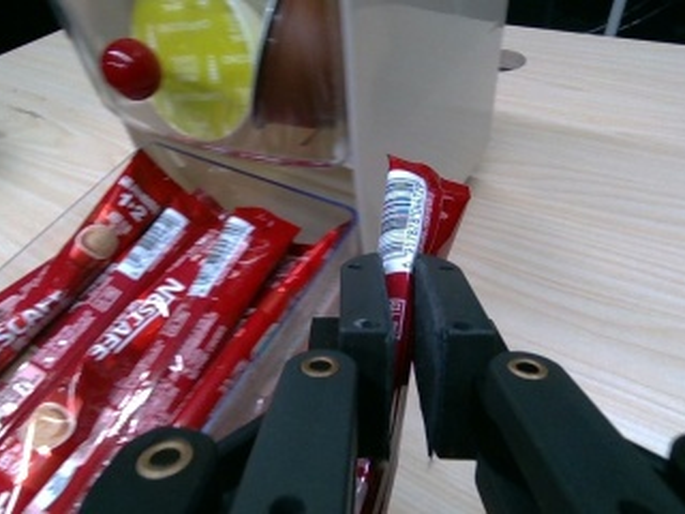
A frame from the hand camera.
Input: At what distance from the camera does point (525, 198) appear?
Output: 28.6 centimeters
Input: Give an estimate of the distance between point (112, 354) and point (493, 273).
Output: 18.4 centimeters
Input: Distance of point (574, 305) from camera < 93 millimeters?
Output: no
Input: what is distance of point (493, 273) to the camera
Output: 24.8 centimeters
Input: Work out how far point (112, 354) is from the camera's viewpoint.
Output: 16.0 centimeters
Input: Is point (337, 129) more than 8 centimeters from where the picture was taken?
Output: yes
